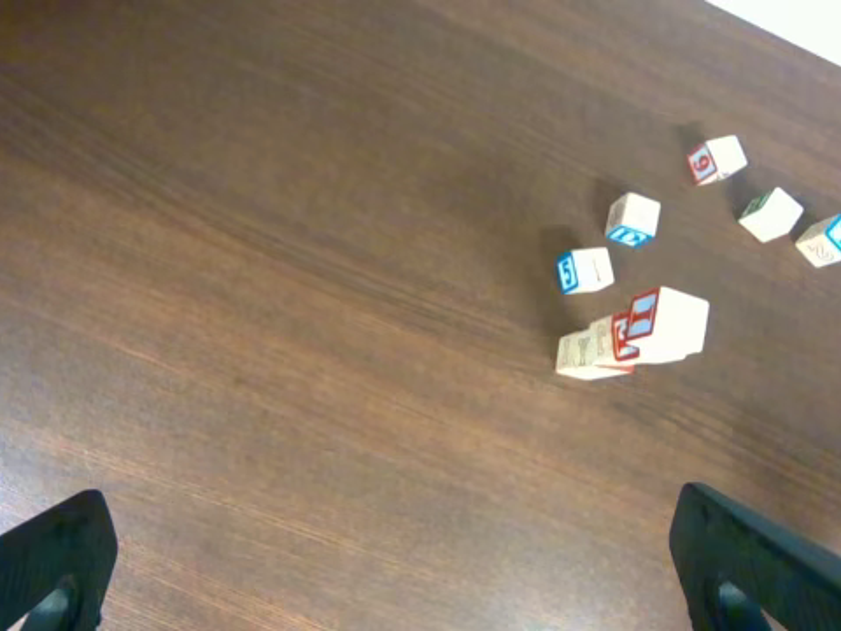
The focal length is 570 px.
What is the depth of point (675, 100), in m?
0.528
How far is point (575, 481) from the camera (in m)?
0.440
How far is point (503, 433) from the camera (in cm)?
43.9
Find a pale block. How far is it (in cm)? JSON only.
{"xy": [771, 216], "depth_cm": 48.3}
